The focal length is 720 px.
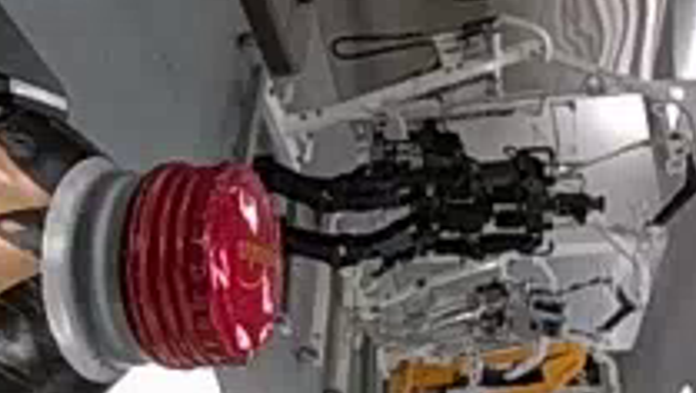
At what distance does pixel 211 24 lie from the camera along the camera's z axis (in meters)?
2.978

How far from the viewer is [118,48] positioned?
224.6 centimetres

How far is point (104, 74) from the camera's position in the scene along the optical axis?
7.103 feet

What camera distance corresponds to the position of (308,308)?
3.618 m

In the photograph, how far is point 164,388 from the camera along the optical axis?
0.397m

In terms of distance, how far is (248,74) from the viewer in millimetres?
3340

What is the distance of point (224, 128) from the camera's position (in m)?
2.963
